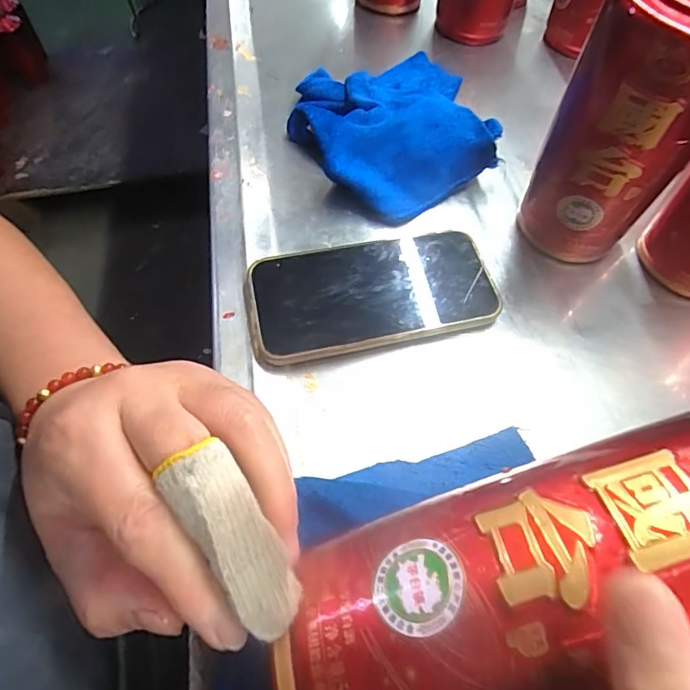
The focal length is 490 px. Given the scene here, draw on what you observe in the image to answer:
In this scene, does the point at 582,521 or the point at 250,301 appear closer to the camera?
the point at 582,521

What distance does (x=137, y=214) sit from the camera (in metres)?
1.219

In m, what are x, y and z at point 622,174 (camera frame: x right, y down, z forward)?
(0.159, -0.098, 0.266)

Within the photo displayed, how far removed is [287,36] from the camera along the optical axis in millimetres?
1185

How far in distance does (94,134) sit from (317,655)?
1.359 m

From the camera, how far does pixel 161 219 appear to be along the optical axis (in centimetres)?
122.4

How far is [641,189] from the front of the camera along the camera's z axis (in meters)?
0.274

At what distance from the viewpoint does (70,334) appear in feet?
0.881

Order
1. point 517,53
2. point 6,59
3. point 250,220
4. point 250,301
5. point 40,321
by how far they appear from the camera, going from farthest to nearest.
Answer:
point 6,59, point 517,53, point 250,220, point 250,301, point 40,321

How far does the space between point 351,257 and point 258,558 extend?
21.7cm

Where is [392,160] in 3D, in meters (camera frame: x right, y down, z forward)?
(0.036, -0.141, 0.360)

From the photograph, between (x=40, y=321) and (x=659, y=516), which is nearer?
(x=659, y=516)

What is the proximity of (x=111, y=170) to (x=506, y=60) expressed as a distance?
0.995 meters

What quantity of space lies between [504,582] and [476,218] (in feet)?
0.929

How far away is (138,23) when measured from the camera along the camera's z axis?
1.460 meters

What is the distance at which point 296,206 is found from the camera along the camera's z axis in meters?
0.368

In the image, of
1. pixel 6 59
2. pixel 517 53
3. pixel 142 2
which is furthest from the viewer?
pixel 142 2

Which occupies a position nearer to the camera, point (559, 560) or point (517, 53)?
point (559, 560)

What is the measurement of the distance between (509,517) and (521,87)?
0.453 m

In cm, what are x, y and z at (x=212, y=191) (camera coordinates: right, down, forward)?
(-9.8, -11.7, 36.5)

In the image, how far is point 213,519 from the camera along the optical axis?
0.156 meters

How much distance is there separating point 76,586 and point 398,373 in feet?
0.676

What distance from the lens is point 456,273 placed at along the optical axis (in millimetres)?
331
